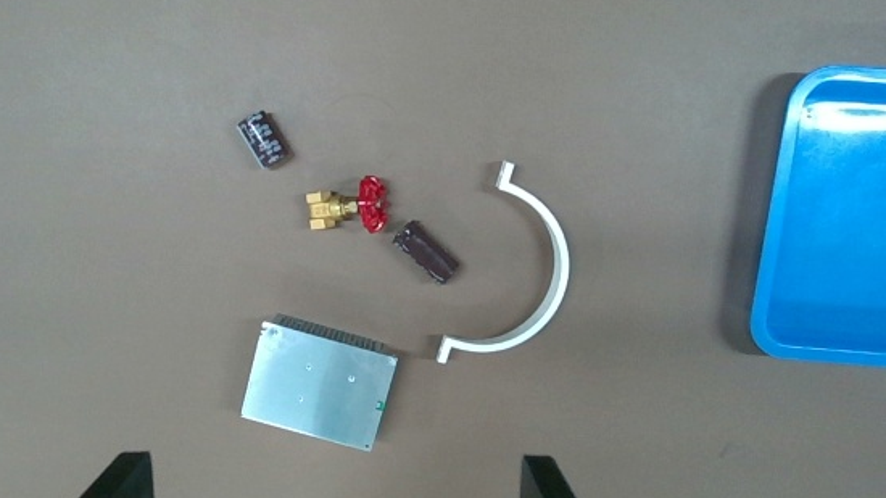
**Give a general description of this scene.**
Several hardware and electronic parts are spread out on a plain grey-brown surface, including a silver metal box, a curved white handle-like piece, a brass valve and two dark cylinders. A blue tray sits at the right edge, partly out of frame. Two dark gripper fingers poke in at the bottom.

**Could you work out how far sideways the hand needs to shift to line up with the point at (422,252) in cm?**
Approximately 5.3 cm right.

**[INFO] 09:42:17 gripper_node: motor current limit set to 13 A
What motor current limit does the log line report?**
13 A

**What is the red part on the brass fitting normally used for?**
Turning the valve by hand

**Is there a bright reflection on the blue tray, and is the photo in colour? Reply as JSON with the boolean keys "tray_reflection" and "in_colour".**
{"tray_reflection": true, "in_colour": true}

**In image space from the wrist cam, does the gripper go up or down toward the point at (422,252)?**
Up from the camera's view.

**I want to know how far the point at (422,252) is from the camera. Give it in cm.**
Depth: 58.1 cm.

